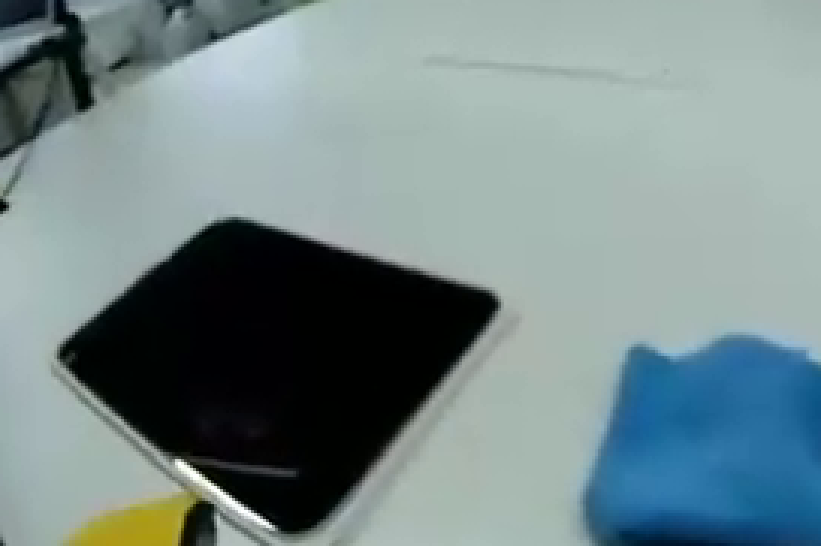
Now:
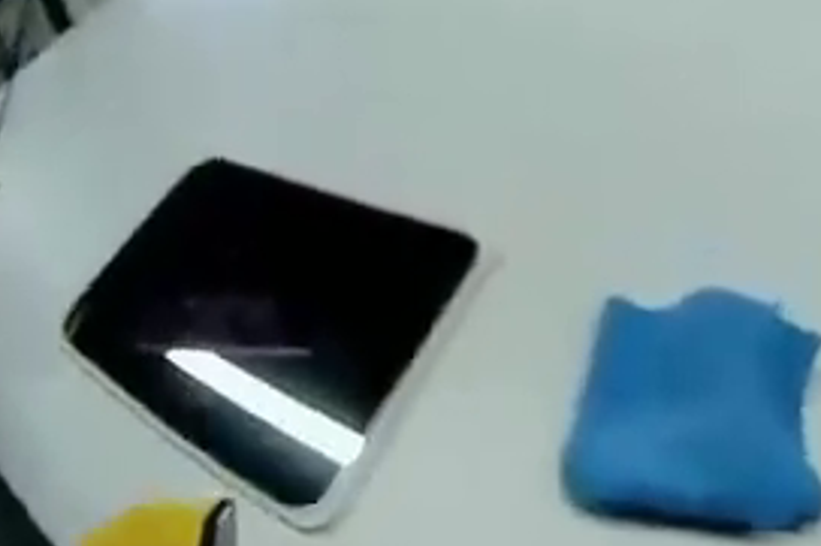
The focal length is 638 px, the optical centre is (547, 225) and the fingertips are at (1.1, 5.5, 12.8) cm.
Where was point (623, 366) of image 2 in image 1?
[646, 408]
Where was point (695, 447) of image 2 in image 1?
[724, 476]
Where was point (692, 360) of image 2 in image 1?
[718, 400]
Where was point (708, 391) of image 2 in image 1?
[735, 428]
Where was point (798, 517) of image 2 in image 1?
out of view
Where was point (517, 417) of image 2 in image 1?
[532, 463]
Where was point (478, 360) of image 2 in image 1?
[492, 413]
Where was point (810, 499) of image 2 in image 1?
out of view
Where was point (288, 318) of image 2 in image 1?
[294, 366]
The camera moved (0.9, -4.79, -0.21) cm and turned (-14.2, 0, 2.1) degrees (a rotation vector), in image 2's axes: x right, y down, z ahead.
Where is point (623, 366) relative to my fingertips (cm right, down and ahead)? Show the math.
In image 1: (646, 408)
Lens distortion: small
With the camera's turn undone = (646, 408) rotated by (14.2, 0, -2.1) degrees = (646, 242)
Parallax in y = 242 − 366 = -124 px
Pixels from centre = 242 − 225 = 17 px
Depth = (focal length × move down − pixels from centre × move ahead) ÷ parallax = (638 × (-4.79) − 17 × (-0.21)) ÷ (-124) = (-3056.02 − (-3.57)) ÷ (-124) = -3052.45 ÷ (-124) = 24.6 cm
Right of the camera ≈ 3.0 cm
Down from the camera ≈ 5.6 cm
Offset = (right, down, depth) − fingertips = (3.0, 5.6, 24.6) − (1.1, 5.5, 12.8) = (1.9, 0.1, 11.8) cm
Is that point where the fingertips would close? no
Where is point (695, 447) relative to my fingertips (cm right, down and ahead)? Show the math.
In image 1: (724, 476)
Lens distortion: significant, but it mostly cancels in the depth
With the camera's turn undone = (724, 476) rotated by (14.2, 0, -2.1) degrees = (719, 300)
Parallax in y = 300 − 447 = -147 px
Pixels from centre = 300 − 225 = 75 px
Depth = (focal length × move down − pixels from centre × move ahead) ÷ parallax = (638 × (-4.79) − 75 × (-0.21)) ÷ (-147) = (-3056.02 − (-15.75)) ÷ (-147) = -3040.27 ÷ (-147) = 20.7 cm
Right of the camera ≈ 5.1 cm
Down from the camera ≈ 7.7 cm
Offset = (right, down, depth) − fingertips = (5.1, 7.7, 20.7) − (1.1, 5.5, 12.8) = (4.0, 2.2, 7.9) cm
Is that point where the fingertips would close? no
